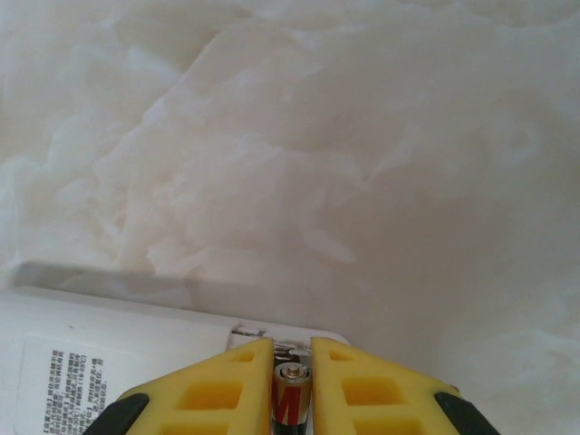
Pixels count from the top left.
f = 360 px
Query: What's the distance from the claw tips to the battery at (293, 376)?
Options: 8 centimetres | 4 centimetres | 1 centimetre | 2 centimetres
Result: 1 centimetre
